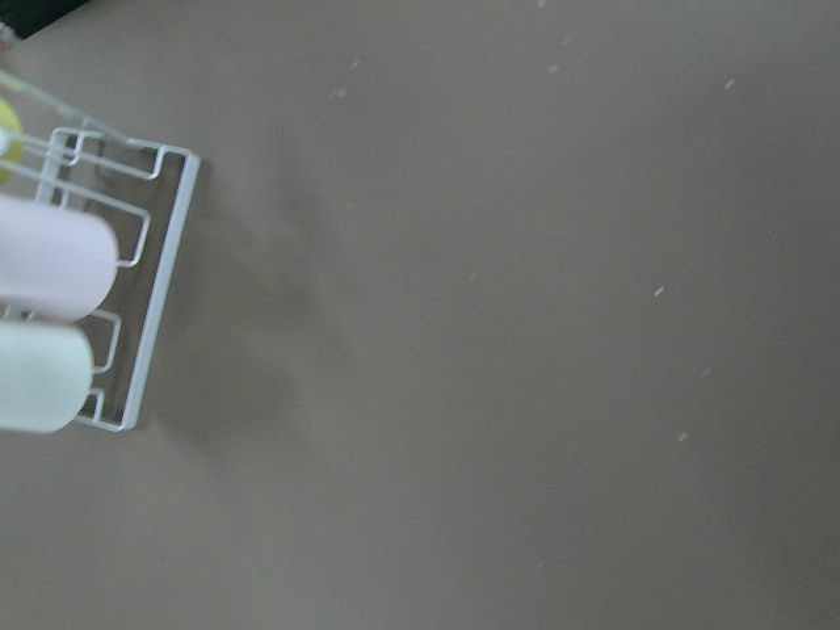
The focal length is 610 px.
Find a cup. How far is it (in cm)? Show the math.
Position in the image: (45, 357)
Opposite edges: (46, 323), (46, 432)
Span in the image = 432 - 323 = 109 px
True span ≈ 7.0 cm
Distance from the camera = focal length × true span / span in the image = 610 × 7.0 / 109 = 39.2 cm
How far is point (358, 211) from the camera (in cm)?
45.5
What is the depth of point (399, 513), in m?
0.428
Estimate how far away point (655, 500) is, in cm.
39.5
